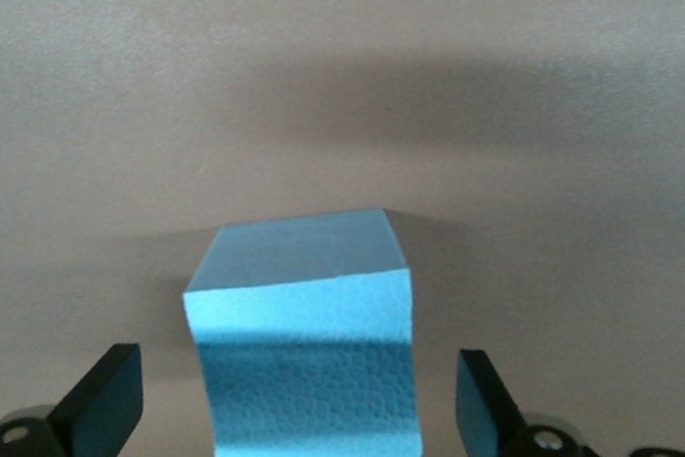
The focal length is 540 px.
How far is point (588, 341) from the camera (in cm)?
20.8
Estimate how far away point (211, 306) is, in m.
0.133
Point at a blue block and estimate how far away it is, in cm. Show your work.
Pixel: (299, 302)
Edge pixels: (201, 359), (411, 335)
Size in the image = sqrt((411 - 201)^2 + (359 - 335)^2) = 211 px
Physical size ≈ 5.4 cm
Distance = focal length * physical size / size in the image = 540 * 5.4 / 211 = 13.8 cm
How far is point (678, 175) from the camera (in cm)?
19.7
